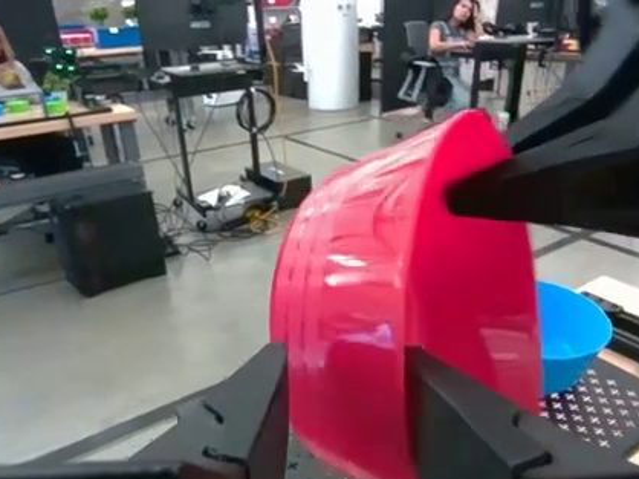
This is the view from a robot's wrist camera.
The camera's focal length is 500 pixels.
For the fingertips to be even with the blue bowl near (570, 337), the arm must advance 28 centimetres.
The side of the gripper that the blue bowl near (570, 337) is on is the right.
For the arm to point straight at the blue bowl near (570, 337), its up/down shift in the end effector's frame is 13 centimetres down.
